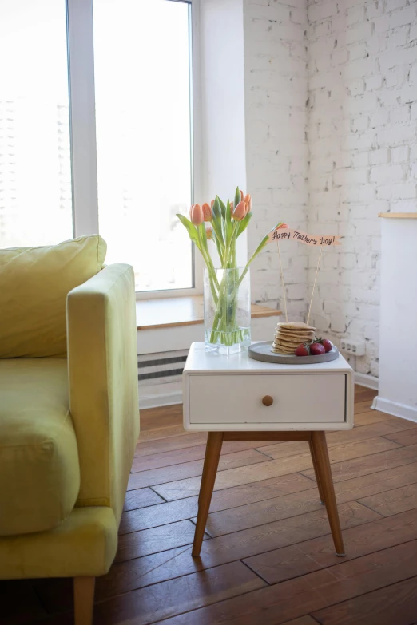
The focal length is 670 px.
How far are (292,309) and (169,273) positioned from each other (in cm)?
72

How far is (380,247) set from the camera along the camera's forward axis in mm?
3113

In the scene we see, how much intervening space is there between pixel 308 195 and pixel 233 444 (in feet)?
5.32

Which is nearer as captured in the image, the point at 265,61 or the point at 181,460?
the point at 181,460

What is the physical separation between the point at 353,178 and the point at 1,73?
1781 mm

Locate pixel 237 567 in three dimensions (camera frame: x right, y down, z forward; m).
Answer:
(0.07, 0.62, 1.62)

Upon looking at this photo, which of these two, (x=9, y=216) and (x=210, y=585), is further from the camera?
(x=9, y=216)

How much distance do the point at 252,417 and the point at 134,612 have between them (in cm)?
50

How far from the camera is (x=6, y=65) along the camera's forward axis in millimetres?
3234

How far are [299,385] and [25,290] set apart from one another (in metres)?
0.87

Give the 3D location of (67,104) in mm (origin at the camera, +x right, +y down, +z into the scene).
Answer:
(-713, -1050, 3375)

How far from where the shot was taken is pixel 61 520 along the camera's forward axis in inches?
50.6

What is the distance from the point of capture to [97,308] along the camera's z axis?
4.60 feet

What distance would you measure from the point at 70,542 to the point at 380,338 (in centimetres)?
184

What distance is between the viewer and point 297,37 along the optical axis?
11.3 feet

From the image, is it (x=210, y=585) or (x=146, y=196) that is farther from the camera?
(x=146, y=196)

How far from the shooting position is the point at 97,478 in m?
1.42

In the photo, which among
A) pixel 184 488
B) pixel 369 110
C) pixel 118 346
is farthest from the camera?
pixel 369 110

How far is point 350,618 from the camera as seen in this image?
1406 millimetres

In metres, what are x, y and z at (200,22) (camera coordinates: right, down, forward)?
(-0.05, -1.59, 3.65)

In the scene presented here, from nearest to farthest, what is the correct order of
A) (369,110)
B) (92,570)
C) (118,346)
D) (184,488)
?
1. (92,570)
2. (118,346)
3. (184,488)
4. (369,110)

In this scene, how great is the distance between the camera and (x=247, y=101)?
3.36 metres

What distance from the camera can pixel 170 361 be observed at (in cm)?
303
